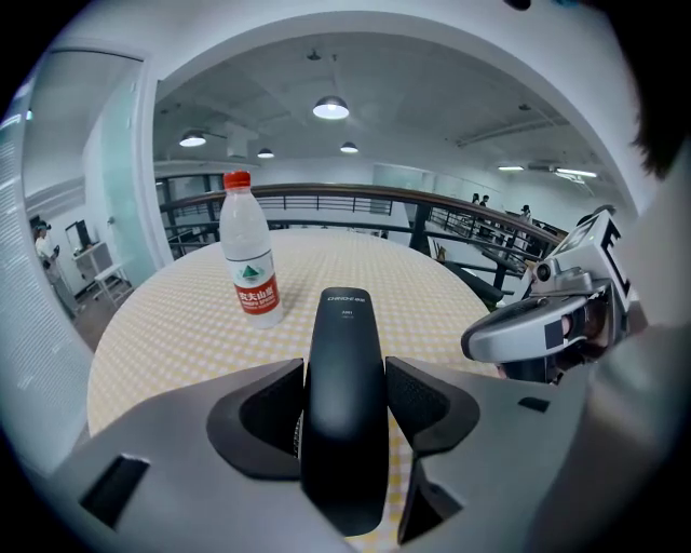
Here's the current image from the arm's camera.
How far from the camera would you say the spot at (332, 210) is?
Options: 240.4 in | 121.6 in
240.4 in
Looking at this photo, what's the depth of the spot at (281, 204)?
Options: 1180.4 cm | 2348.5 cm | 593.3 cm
593.3 cm
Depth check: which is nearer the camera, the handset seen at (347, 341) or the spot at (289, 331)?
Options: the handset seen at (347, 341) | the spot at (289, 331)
the handset seen at (347, 341)
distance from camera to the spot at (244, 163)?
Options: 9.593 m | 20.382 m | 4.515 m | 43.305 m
4.515 m
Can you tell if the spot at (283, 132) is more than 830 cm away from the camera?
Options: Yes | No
No
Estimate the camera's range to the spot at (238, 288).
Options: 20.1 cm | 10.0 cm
20.1 cm
